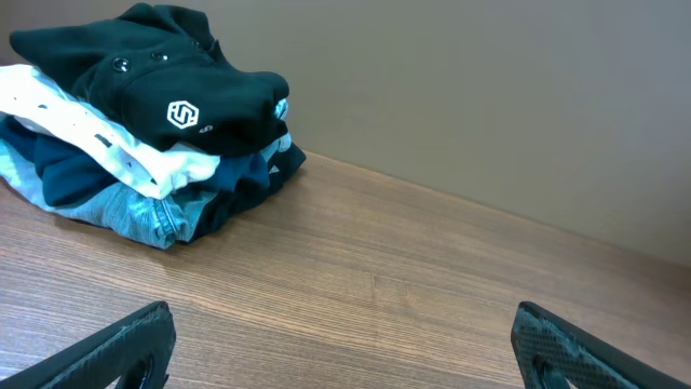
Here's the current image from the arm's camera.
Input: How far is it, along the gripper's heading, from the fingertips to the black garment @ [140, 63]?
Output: about 223mm
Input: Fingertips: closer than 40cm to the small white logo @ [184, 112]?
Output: yes
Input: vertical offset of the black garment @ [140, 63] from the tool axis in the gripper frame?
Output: up: 45mm
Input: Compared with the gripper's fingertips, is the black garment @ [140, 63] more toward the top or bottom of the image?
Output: top
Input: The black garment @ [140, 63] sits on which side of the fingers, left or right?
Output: left
